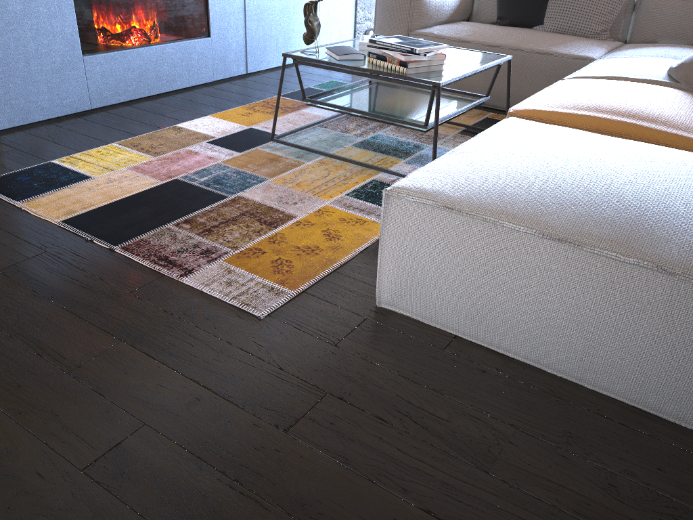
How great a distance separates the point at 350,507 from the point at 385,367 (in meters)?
0.41

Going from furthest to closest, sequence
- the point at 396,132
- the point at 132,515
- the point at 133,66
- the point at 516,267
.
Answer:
the point at 133,66, the point at 396,132, the point at 516,267, the point at 132,515

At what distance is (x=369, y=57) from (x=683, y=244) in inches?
63.7

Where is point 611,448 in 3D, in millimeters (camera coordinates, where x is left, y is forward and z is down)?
(-545, 1235, 380)

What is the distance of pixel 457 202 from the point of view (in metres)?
1.42

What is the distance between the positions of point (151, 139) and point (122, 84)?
0.67m

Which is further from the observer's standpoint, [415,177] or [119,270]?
[119,270]

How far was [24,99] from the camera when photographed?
2785 millimetres

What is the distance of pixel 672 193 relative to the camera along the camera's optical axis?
1.40 meters

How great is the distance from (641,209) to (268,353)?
0.92 metres

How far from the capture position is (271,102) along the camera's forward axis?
3391 mm

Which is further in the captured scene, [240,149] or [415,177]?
[240,149]

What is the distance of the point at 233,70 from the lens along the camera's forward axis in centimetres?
385

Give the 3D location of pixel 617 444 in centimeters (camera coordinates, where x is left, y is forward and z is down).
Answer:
(-56, 125, 37)

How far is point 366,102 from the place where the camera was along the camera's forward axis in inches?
109

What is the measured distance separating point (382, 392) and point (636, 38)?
325 cm

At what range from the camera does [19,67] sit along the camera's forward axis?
2724 millimetres

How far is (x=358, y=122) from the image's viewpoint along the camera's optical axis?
3.13m

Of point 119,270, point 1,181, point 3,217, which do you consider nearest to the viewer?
point 119,270

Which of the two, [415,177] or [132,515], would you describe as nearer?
[132,515]

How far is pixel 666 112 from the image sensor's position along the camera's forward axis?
6.68 feet

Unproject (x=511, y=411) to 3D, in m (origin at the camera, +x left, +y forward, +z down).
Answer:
(-0.36, 1.32, 0.32)

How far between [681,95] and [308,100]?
1491 mm
